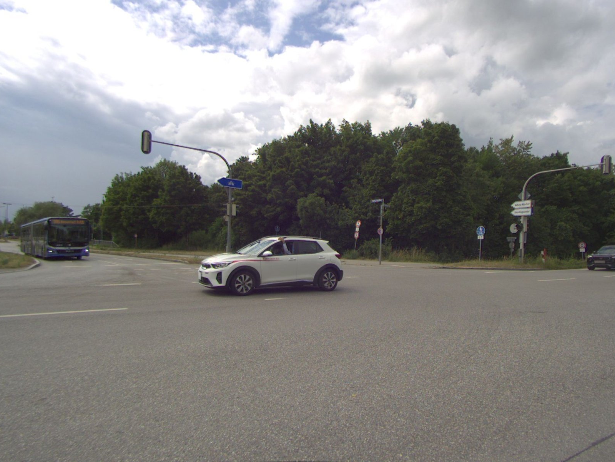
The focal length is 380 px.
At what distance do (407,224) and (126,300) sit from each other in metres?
26.5

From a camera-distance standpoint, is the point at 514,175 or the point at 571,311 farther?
the point at 514,175

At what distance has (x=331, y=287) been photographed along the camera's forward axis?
10.7 metres

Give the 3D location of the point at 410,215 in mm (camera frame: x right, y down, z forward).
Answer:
(8368, -1229, 31059)

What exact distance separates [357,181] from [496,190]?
1871 centimetres

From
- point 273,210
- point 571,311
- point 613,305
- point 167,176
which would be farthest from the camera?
point 167,176

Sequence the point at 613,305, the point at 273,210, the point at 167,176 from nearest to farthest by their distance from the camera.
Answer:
the point at 613,305 < the point at 273,210 < the point at 167,176

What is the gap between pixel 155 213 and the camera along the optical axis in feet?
191

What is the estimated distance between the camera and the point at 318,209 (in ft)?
119

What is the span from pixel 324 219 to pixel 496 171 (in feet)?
79.6

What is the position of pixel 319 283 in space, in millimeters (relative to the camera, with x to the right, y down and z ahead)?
(363, 1522, 11350)

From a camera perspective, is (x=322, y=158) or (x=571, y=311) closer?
(x=571, y=311)

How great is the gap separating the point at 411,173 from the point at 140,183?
161 feet

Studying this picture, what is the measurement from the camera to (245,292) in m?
9.34

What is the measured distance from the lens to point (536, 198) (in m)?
50.9

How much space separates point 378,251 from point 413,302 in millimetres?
17031

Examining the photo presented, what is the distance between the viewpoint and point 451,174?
101ft

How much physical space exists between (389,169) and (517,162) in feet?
71.2

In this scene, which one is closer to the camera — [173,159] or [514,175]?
[514,175]

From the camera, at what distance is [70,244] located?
25.9m

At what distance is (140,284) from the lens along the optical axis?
33.5ft

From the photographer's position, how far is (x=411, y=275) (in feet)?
48.6

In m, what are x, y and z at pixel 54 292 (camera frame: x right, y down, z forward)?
(-5.79, 1.34, 8.57)
